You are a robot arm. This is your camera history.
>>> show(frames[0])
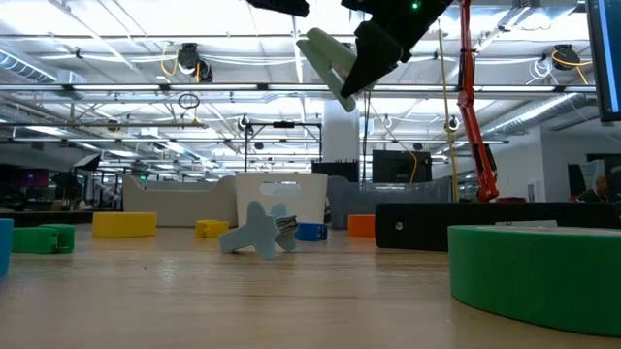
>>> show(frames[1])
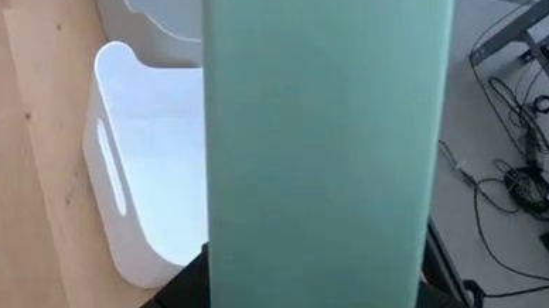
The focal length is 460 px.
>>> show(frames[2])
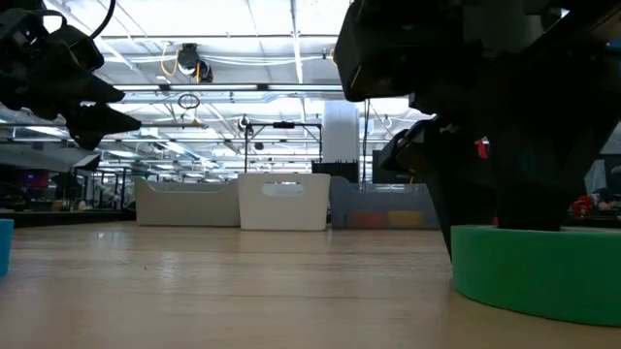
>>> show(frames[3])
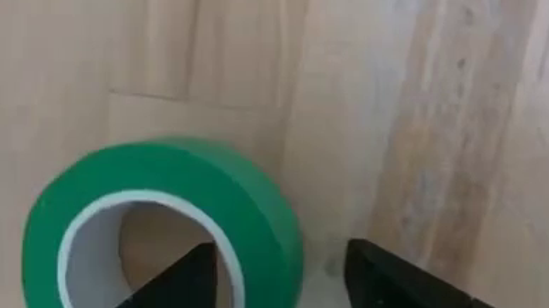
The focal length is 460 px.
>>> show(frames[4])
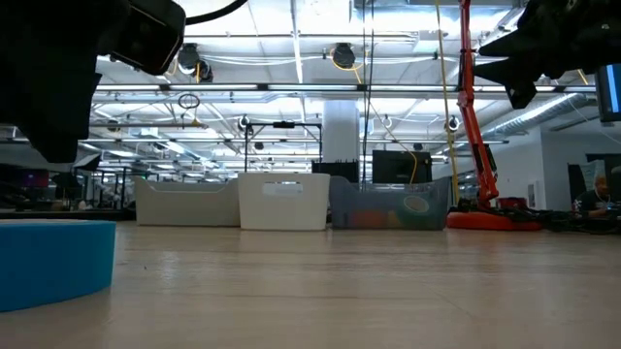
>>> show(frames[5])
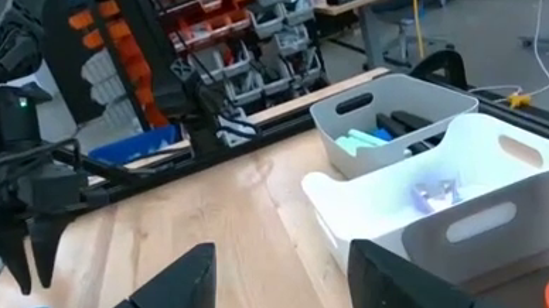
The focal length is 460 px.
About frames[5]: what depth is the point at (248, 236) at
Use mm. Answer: 542 mm
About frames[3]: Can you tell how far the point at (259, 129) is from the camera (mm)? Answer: 99 mm
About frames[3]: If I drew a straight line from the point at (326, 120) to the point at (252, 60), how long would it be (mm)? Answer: 20 mm
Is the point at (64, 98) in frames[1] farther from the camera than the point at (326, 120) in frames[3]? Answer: yes
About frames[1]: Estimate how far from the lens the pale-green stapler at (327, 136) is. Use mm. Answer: 56 mm
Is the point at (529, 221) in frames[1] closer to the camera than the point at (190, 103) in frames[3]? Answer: no
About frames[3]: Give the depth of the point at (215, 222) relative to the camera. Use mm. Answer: 81 mm
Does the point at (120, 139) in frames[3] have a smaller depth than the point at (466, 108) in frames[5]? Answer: yes
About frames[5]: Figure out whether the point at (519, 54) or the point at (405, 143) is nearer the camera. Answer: the point at (405, 143)
